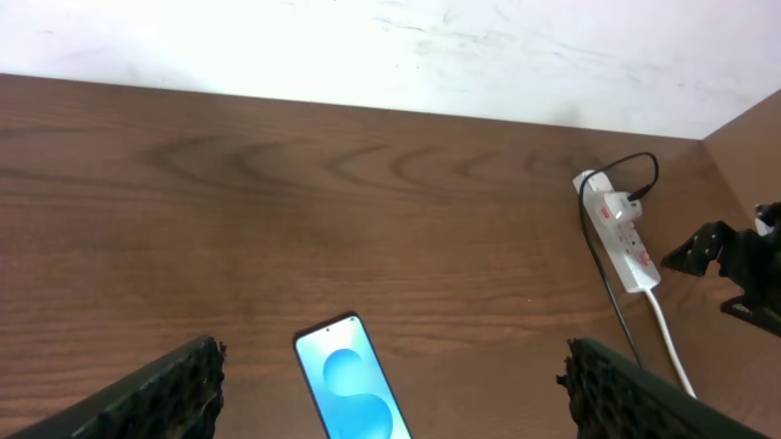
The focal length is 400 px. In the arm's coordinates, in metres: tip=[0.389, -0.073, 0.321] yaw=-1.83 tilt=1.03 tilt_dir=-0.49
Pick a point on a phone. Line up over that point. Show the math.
Phone: at (350, 392)
Spot straight below the gripper: (263, 425)
Offset right in the image ≈ 0.079 m
Offset up in the image ≈ 0.031 m
Image right, in the arm's axes = (cos(yaw), sin(yaw)) = (cos(-1.83), sin(-1.83)) = (-0.256, -0.967)
Image up, in the arm's axes = (-sin(yaw), cos(yaw)) = (0.967, -0.256)
Move = offset right × image right + offset up × image up = 0.079 × (-0.256, -0.967) + 0.031 × (0.967, -0.256) = (0.010, -0.084) m
New position = tip + move = (0.389, -0.073) + (0.010, -0.084) = (0.399, -0.157) m
Distance to move = √(0.010² + (-0.084)²) = 0.085 m
Lined up before moving (within 0.02 m)? 0.085 ≥ 0.02, so no
